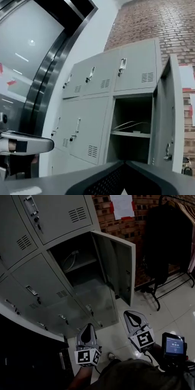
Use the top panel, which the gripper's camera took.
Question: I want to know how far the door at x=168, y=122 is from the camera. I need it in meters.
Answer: 0.190 meters

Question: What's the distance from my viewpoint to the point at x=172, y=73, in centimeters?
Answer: 18.1 centimeters

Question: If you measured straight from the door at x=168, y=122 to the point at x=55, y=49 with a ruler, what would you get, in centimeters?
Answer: 144.9 centimeters

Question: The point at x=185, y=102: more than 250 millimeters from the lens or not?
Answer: yes

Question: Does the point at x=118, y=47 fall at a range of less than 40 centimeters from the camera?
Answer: no

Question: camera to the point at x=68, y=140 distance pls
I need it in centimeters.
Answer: 66.9 centimeters

